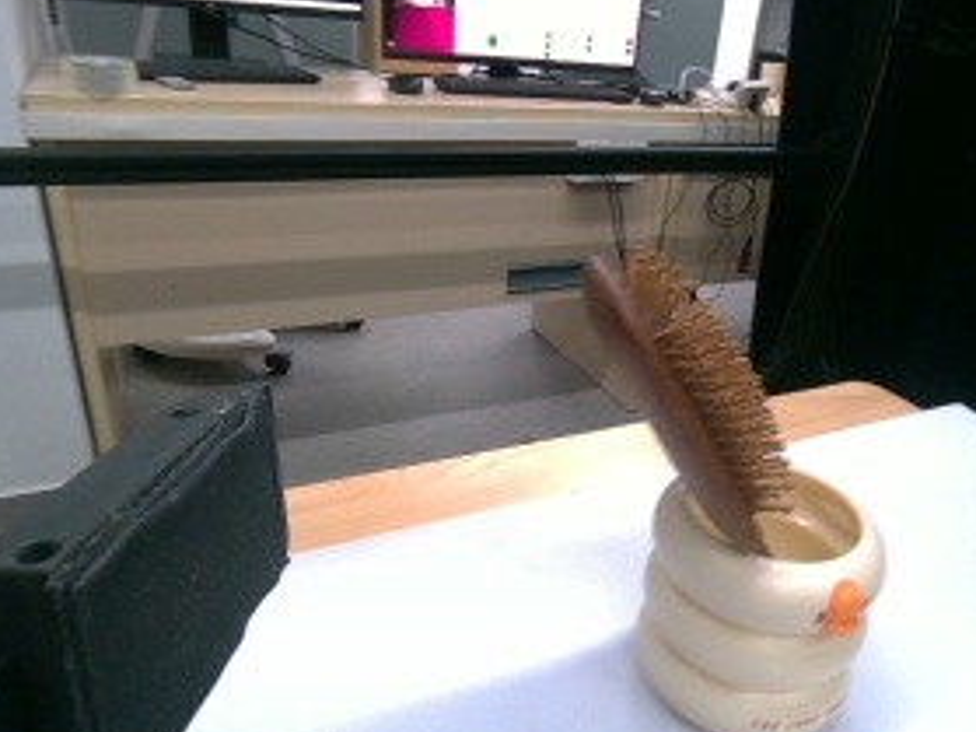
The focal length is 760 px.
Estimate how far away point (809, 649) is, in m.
0.32
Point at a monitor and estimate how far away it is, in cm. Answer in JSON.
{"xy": [508, 8], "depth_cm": 168.8}
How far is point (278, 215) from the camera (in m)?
1.35
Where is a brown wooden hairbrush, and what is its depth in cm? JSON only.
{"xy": [683, 362], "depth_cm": 26.2}
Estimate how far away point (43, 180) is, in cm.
90.1
